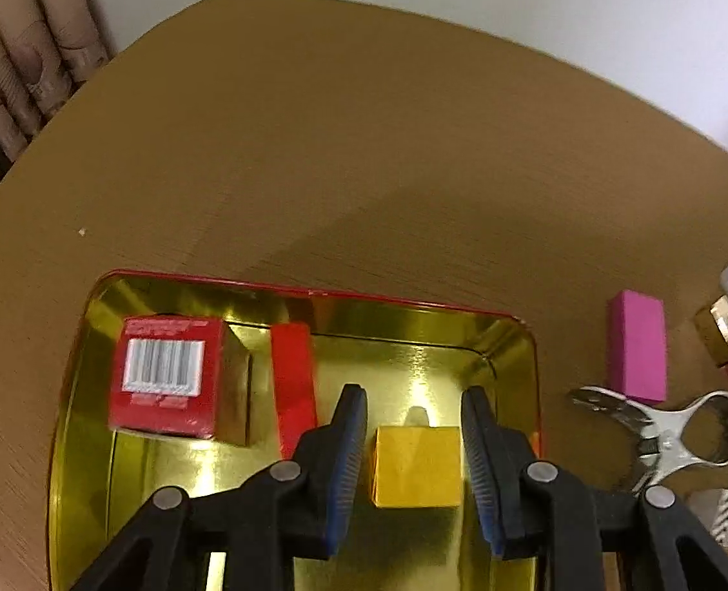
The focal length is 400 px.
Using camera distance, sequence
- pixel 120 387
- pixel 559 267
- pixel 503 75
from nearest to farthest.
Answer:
pixel 120 387
pixel 559 267
pixel 503 75

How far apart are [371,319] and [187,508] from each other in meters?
0.11

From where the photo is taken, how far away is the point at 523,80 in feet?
0.91

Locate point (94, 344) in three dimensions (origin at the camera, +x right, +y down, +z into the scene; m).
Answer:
(-0.122, 0.022, 0.148)

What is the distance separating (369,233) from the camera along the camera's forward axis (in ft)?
0.70

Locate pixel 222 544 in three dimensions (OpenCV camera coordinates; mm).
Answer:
(-31, 51, 67)

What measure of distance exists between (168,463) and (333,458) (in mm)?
118

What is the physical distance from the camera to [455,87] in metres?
0.27

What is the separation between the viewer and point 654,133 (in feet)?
0.86

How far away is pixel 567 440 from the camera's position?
0.16 m

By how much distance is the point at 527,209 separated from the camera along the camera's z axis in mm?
220

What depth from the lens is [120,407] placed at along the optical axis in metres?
0.12

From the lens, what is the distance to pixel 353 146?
0.791ft

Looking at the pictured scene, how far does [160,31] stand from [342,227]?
0.36m

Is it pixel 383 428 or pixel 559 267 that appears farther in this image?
pixel 559 267

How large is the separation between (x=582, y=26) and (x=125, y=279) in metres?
0.40

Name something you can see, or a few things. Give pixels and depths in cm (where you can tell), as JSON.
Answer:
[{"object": "red barcode box", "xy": [171, 377], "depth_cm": 12.7}, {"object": "gold tin", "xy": [84, 425]}, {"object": "red bar", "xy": [292, 383], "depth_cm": 14.6}]

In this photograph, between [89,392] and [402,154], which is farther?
[402,154]
